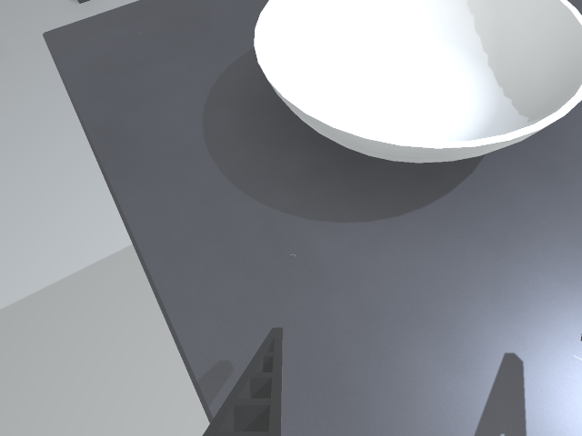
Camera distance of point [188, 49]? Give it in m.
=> 0.251 m.
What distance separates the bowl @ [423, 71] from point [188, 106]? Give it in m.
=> 0.133 m.
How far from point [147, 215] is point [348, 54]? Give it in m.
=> 0.145 m.
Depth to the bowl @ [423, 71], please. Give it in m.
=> 0.221 m.
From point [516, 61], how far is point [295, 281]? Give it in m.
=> 0.159 m.
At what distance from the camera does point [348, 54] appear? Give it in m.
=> 0.229 m.
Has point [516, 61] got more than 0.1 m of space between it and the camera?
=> Yes.
